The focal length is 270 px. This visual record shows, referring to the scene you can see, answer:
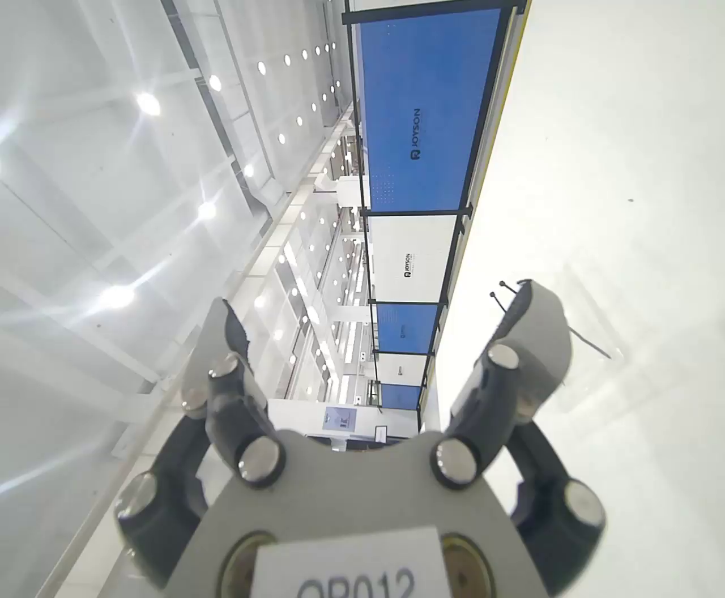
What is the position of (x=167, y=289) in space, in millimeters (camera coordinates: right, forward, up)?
(-2802, 3506, -43)

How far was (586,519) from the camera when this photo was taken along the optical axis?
0.203 feet

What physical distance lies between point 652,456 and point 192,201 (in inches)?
181.19

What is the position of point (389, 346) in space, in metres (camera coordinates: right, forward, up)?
(0.374, 4.140, -0.962)

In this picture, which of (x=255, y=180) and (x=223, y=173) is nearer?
(x=223, y=173)

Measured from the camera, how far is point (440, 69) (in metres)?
1.757

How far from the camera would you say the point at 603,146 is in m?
0.189

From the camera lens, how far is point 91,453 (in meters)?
2.874

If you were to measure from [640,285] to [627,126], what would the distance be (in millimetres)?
106

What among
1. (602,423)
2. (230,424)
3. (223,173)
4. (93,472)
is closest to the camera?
(230,424)

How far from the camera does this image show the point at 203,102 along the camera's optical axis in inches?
144.05

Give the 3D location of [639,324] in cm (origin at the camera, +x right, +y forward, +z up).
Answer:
(16.7, 15.7, -2.3)

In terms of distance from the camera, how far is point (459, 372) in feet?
1.918

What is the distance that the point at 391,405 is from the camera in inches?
218.41

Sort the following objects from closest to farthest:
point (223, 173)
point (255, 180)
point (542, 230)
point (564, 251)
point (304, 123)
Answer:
point (564, 251) → point (542, 230) → point (223, 173) → point (255, 180) → point (304, 123)

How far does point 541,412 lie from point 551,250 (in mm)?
163

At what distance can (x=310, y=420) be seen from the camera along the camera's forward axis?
5.671 meters

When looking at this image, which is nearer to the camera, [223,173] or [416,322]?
[416,322]

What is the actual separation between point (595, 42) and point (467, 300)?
0.402 meters

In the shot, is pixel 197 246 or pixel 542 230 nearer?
pixel 542 230

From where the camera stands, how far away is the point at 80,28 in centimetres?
227.7

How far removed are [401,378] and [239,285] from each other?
356.3cm

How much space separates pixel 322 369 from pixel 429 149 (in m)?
6.128
